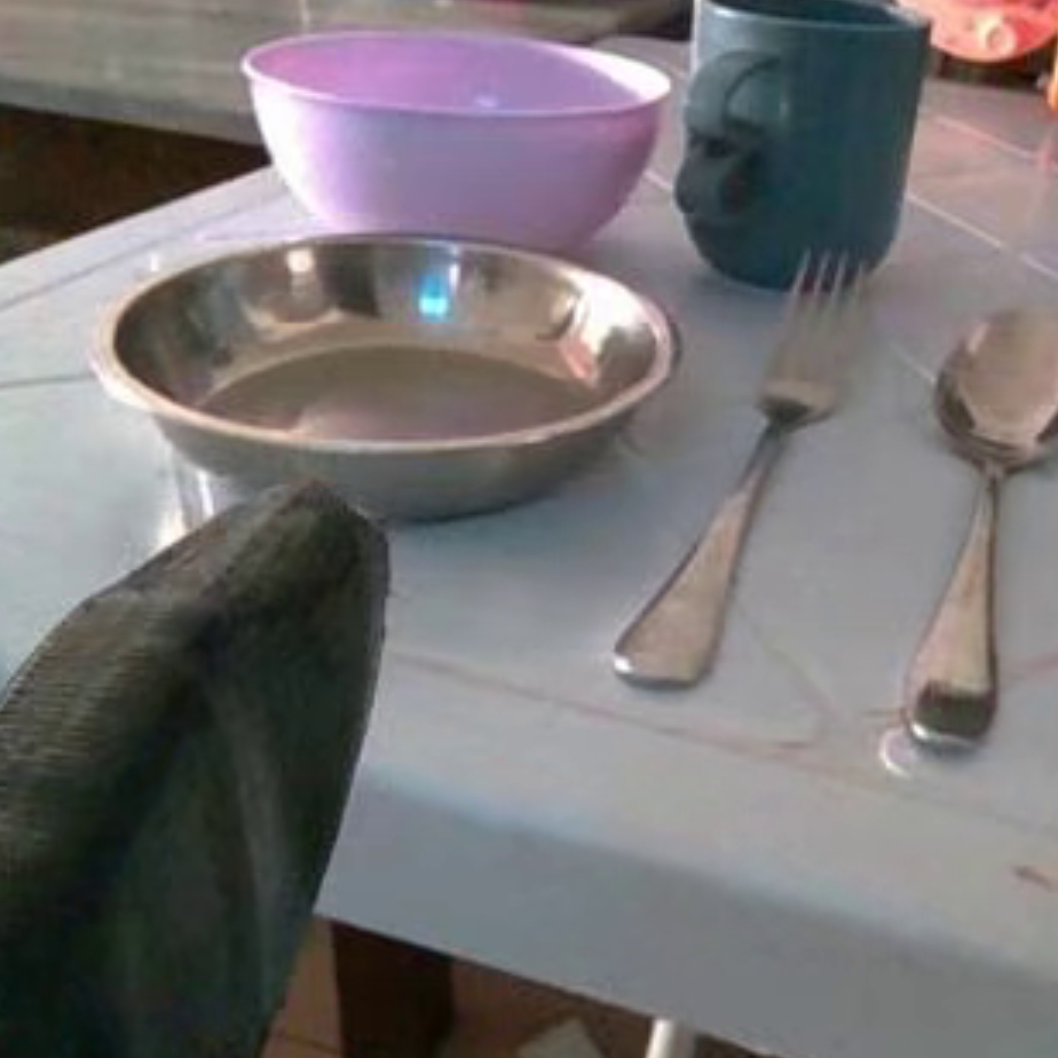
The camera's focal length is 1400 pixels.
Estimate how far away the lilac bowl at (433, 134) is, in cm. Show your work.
Real size ≈ 12.5 cm
Edge pixels: (260, 116), (649, 157)
Size in pixels = √((649 − 260)² + (157 − 116)²) = 391 px
Distance from the camera = focal length × real size ÷ size in pixels = 1400 × 12.5 ÷ 391 = 44.8 cm
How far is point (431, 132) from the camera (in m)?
0.419
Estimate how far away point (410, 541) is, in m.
0.317
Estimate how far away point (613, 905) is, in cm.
24.1
